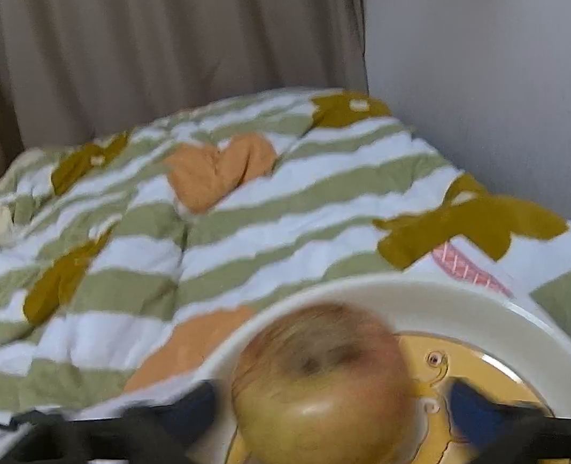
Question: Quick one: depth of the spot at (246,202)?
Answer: 0.685 metres

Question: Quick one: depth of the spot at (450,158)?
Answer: 0.915 metres

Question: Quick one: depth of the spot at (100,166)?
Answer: 0.924 metres

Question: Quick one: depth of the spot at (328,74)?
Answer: 1.284 metres

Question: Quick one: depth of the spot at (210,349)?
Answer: 0.392 metres

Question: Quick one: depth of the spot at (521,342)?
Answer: 0.168 metres

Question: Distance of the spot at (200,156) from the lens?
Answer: 0.746 metres

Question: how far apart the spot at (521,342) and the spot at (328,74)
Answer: 1.264 metres

